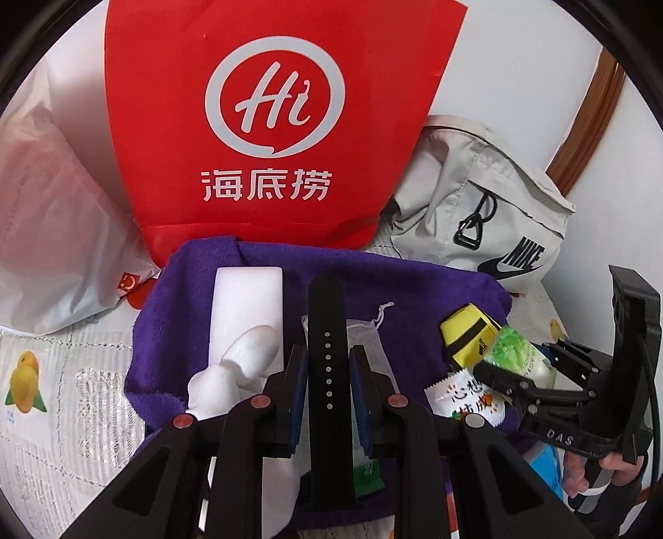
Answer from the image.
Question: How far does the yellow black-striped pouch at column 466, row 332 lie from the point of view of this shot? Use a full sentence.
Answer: The yellow black-striped pouch at column 466, row 332 is at a depth of 0.218 meters.

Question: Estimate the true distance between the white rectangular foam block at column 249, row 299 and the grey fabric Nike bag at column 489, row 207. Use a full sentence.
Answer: A straight line from the white rectangular foam block at column 249, row 299 to the grey fabric Nike bag at column 489, row 207 would be 0.242 meters long.

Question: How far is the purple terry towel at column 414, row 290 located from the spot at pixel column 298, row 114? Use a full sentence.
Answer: The vector from the purple terry towel at column 414, row 290 to the spot at pixel column 298, row 114 has a length of 0.196 meters.

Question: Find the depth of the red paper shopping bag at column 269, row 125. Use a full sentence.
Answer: From the look of it, the red paper shopping bag at column 269, row 125 is 0.132 meters from the camera.

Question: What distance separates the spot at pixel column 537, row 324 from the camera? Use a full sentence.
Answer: Seen from the camera, the spot at pixel column 537, row 324 lies at a depth of 0.306 meters.

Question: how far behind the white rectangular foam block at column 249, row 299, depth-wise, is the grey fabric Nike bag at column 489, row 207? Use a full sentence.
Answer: Behind the white rectangular foam block at column 249, row 299, at a greater camera distance, sits the grey fabric Nike bag at column 489, row 207, by 0.046 meters.

